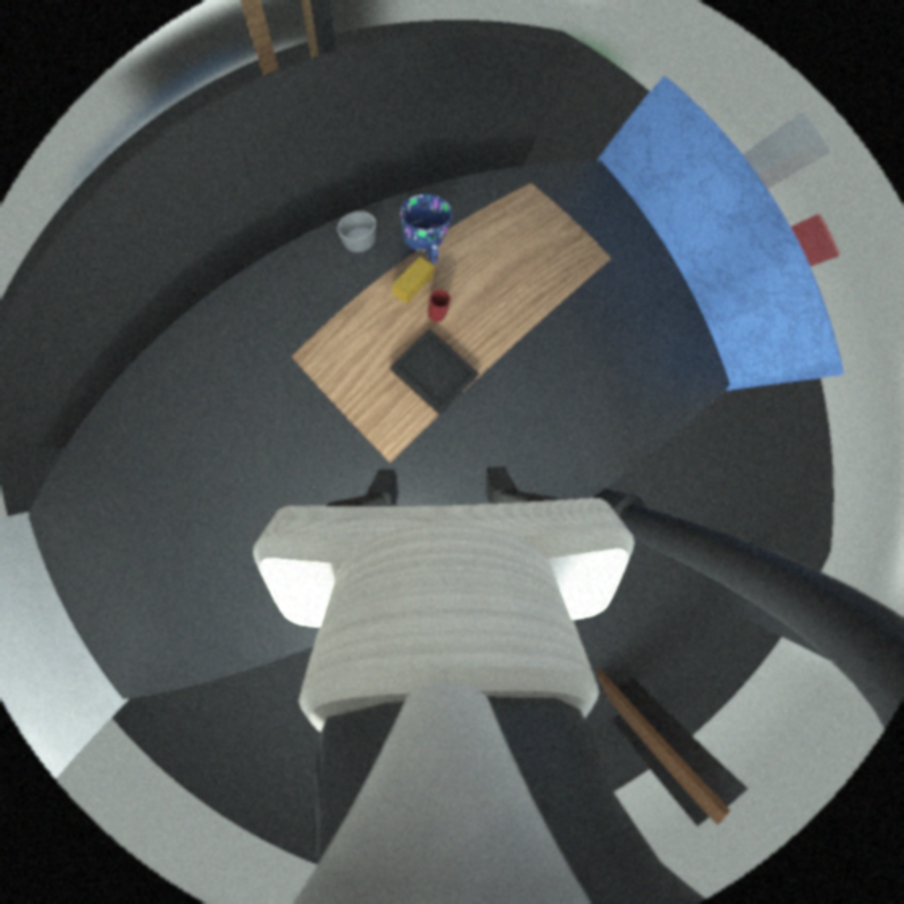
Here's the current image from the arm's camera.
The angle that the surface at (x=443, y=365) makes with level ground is 1 deg.
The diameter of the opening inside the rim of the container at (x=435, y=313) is 1.0 in.
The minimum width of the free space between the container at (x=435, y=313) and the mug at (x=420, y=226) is 2.3 in.
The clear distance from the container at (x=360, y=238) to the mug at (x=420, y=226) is 1.6 in.
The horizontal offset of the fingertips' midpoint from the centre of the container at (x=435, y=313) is 8.8 in.
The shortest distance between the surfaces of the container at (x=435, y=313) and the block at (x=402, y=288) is 1.2 in.
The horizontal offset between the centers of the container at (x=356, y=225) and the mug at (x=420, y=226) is 4.3 in.
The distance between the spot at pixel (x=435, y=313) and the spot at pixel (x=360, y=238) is 7.0 in.
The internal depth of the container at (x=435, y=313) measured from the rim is 2.0 in.
